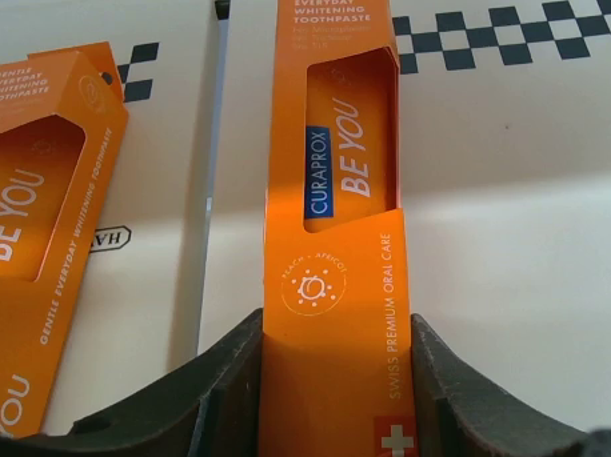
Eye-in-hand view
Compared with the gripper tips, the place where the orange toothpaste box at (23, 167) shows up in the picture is higher.
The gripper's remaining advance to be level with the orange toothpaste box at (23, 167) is 2.1 in.
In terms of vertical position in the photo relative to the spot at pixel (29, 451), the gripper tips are further up.
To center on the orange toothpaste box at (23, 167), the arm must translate left.
